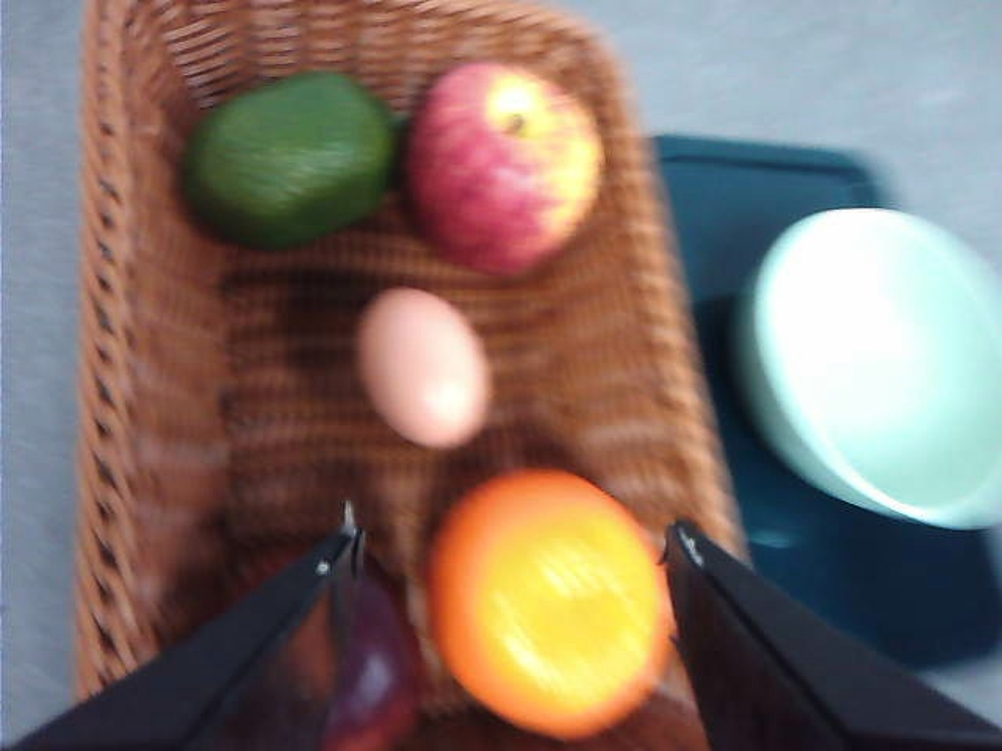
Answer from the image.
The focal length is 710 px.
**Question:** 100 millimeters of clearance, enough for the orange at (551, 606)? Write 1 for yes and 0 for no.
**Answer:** 1

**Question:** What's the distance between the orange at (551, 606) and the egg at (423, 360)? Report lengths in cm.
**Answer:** Around 9.3 centimeters.

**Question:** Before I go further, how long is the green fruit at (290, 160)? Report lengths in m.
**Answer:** Around 0.076 meters.

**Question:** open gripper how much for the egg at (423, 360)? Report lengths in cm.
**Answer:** Around 4.7 centimeters.

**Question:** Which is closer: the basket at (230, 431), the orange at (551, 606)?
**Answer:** The orange.

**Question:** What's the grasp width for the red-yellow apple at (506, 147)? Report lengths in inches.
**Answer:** Around 2.8 inches.

